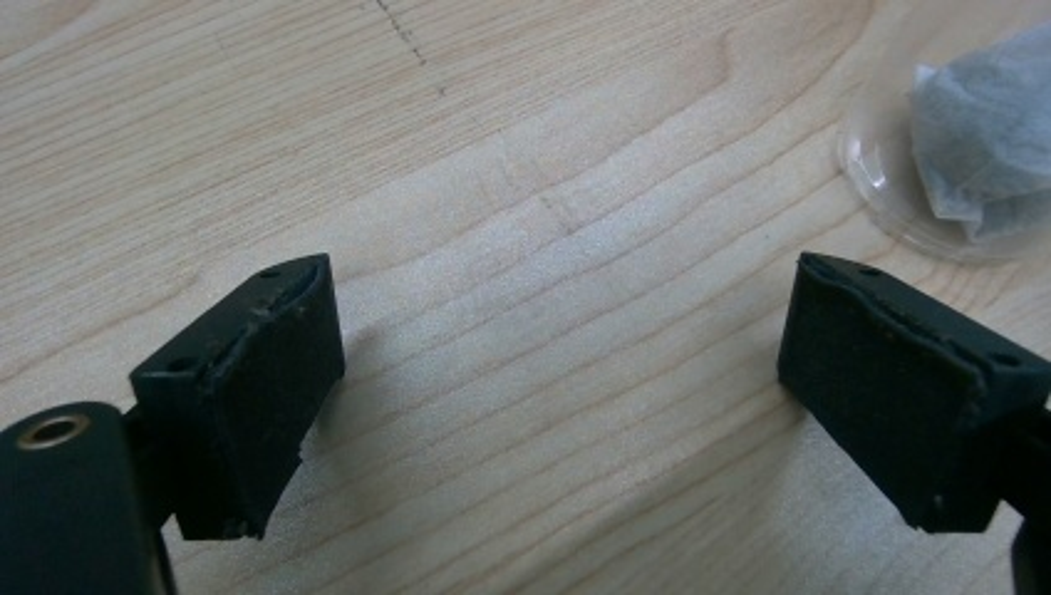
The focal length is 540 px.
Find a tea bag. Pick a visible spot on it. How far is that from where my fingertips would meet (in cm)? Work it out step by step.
Where the fingertips would meet: at (549, 274), depth ~ 10.8 cm
Tea bag: at (985, 137), depth ~ 9.8 cm
Ahead = object depth - fingertip depth = 9.8 - 10.8 = -1.0 cm
Right of the fingertips ~ 8.0 cm
Down from the fingertips ~ -2.5 cm
Straight-line distance = sqrt(ahead**2 + right**2 + down**2) = sqrt((-1.0)**2 + 8.0**2 + (-2.5)**2) = 8.4 cm
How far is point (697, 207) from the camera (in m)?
0.114
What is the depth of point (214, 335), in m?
0.067
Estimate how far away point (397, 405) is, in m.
0.096
